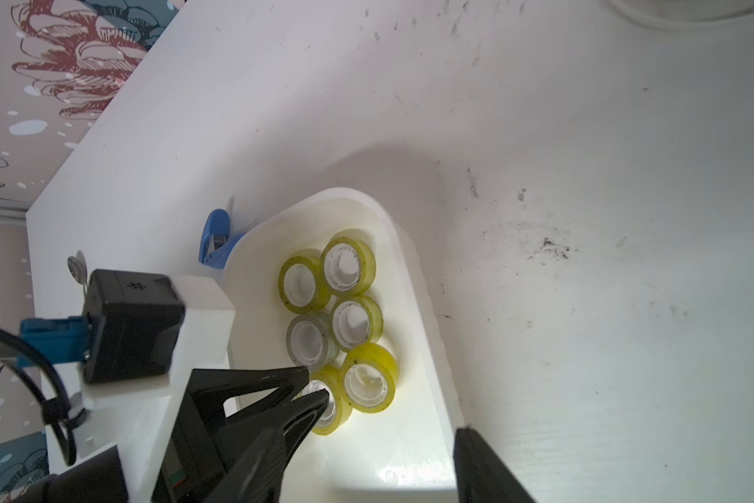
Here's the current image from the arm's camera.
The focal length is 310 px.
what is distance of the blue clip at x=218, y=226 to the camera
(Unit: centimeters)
33.2 cm.
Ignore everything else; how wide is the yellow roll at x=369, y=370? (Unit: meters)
0.042 m.
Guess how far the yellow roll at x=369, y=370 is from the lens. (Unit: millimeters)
232 mm.
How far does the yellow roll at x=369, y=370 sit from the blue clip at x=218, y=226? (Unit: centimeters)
22.4 cm.
